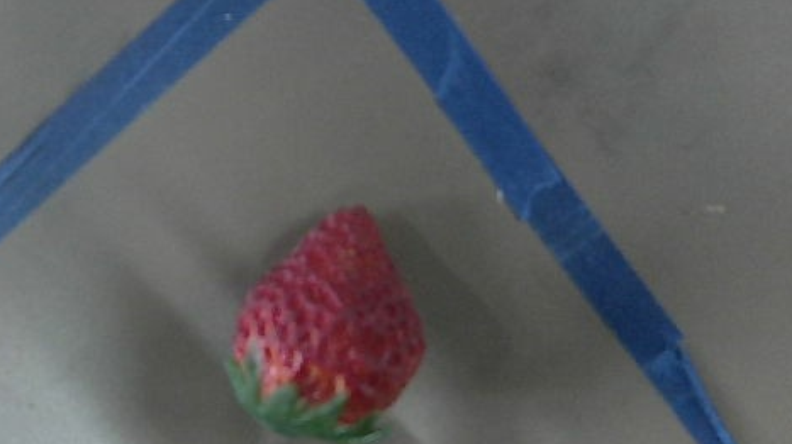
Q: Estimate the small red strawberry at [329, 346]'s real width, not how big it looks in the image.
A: 3.2 centimeters
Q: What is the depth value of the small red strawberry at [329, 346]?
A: 12.0 centimeters
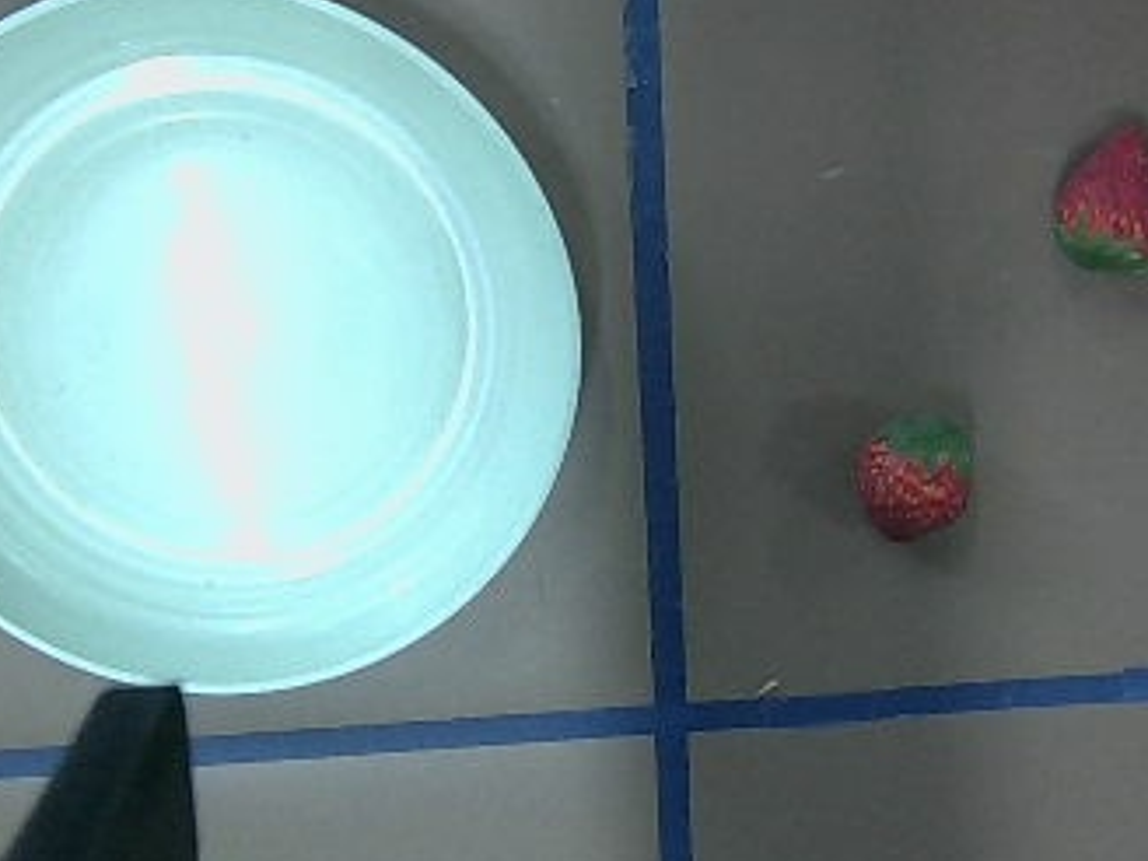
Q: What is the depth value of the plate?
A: 45.0 centimeters
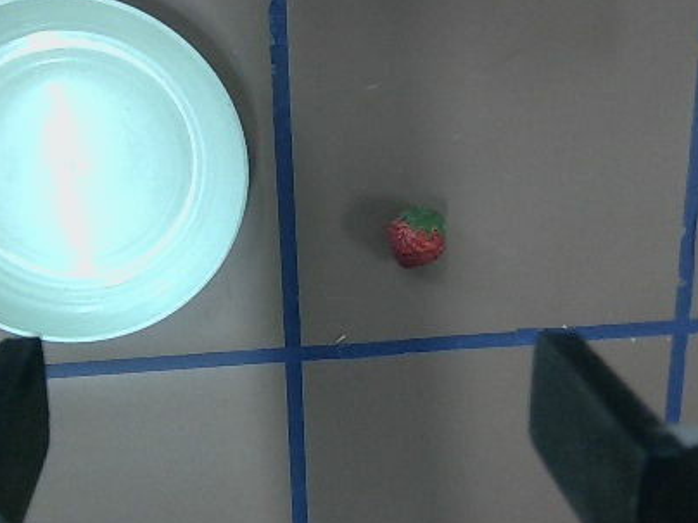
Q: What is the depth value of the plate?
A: 45.2 centimeters
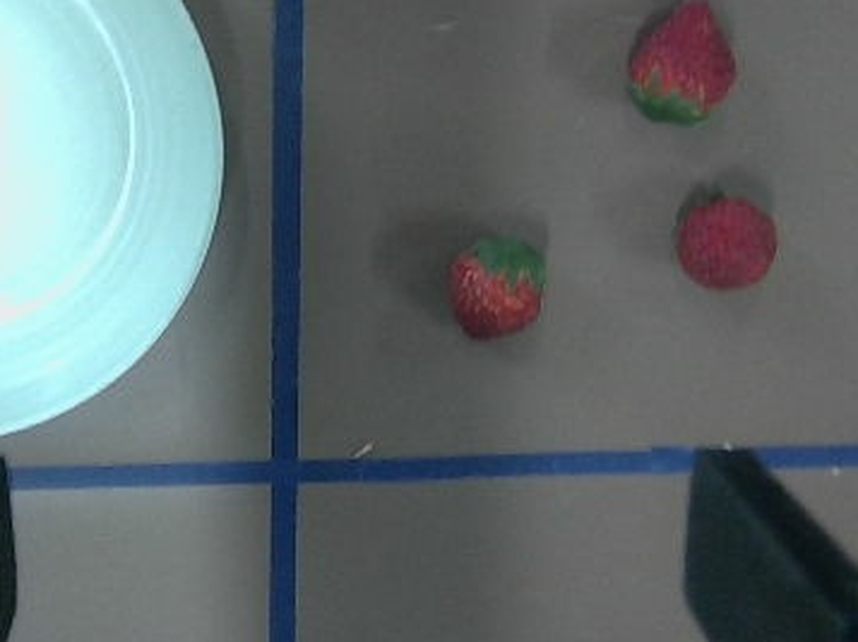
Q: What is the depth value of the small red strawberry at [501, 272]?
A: 36.8 centimeters
